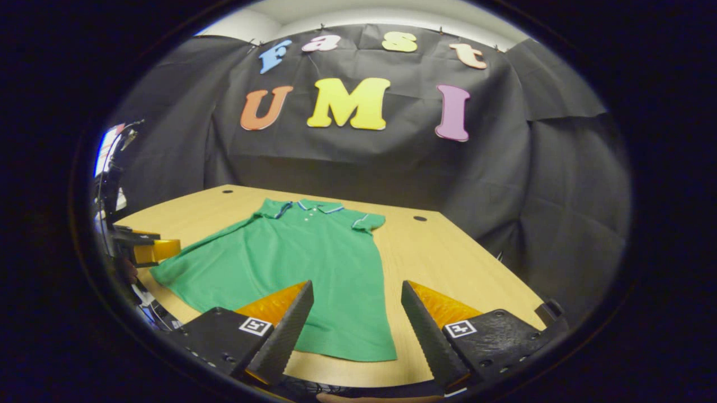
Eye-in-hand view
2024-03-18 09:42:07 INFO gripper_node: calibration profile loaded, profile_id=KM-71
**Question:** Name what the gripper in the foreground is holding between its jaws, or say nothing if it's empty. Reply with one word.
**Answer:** Nothing

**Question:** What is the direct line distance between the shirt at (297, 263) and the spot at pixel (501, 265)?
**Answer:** 482 mm.

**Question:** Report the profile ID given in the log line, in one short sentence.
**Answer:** The profile ID is KM-71.

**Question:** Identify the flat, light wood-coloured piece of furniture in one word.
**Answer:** Table

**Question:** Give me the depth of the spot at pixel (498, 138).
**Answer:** 591 mm.

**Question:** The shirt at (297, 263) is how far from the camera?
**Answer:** 299 mm.

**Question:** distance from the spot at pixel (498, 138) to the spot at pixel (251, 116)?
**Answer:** 1228 mm.

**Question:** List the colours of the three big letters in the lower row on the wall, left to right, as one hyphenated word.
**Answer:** Orange-yellow-purple

